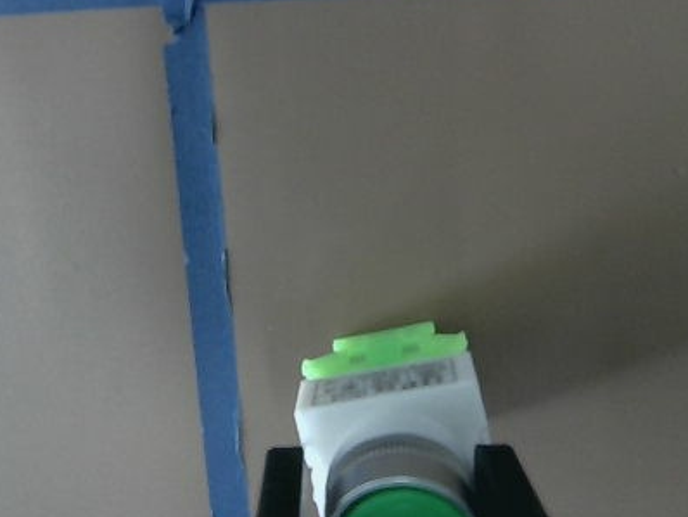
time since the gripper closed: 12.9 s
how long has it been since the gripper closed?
it's been 12.9 seconds since the gripper closed.
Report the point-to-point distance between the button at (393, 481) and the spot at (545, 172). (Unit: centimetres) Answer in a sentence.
The spot at (545, 172) lies at a distance from the button at (393, 481) of about 8.0 centimetres.
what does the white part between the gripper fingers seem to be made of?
it looks like it's made of plastic.
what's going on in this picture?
a gripper with black fingers is holding a white part with a green round end and a bright green clip over a brownish surface marked with blue tape.
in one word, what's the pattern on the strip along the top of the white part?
speckled
